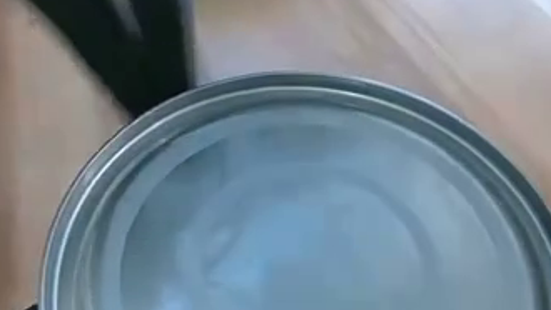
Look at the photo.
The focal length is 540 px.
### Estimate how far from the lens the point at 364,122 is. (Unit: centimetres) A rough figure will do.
The point at 364,122 sits about 10 cm away.

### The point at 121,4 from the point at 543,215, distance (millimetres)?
That's roughly 93 mm.

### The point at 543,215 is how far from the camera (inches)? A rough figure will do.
3 in.

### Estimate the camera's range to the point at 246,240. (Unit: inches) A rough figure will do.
About 4 in from the camera.

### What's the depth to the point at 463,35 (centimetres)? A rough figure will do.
It's roughly 21 cm from the lens.

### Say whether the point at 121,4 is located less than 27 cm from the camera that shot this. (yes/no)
Yes

